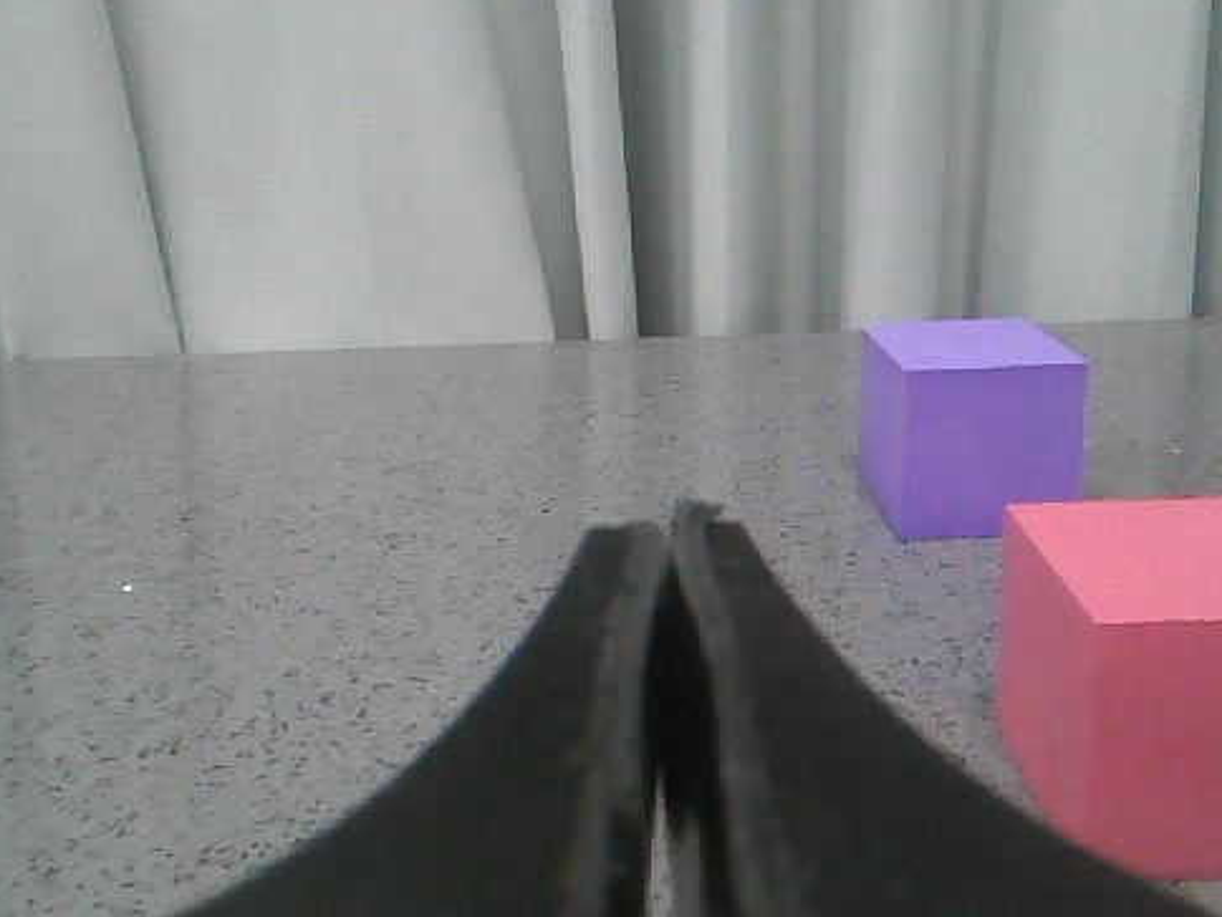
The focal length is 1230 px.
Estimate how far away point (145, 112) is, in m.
0.64
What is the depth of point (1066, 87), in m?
0.67
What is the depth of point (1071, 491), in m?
0.41
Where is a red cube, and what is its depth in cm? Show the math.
Location: (1195, 688)
Opposite edges: (1198, 498), (1198, 877)
Apparent size = 877 − 498 = 379 px
Physical size ≈ 8.2 cm
Distance from the camera = focal length × physical size ÷ apparent size = 1230 × 8.2 ÷ 379 = 26.6 cm
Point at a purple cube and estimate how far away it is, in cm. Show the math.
Location: (970, 400)
Opposite edges: (862, 429), (1084, 429)
Apparent size = 1084 − 862 = 222 px
Physical size ≈ 7.8 cm
Distance from the camera = focal length × physical size ÷ apparent size = 1230 × 7.8 ÷ 222 = 43.2 cm
